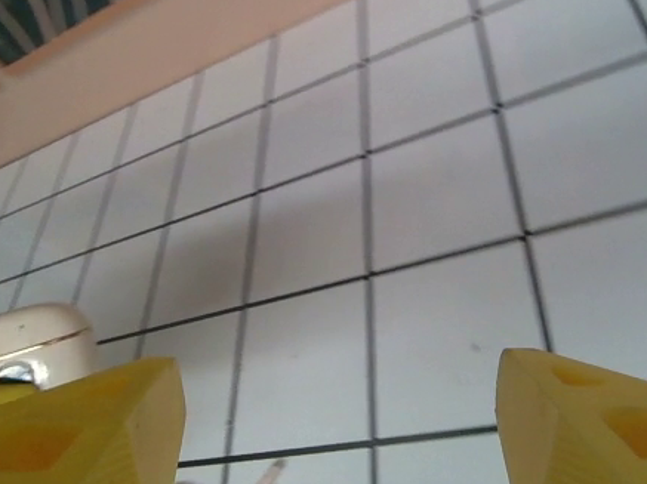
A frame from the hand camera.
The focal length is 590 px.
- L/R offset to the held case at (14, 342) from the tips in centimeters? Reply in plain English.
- The lateral move that lines the hand up with the held case is 11.3cm left.
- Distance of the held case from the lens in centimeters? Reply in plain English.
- The held case is at a depth of 20.8cm.
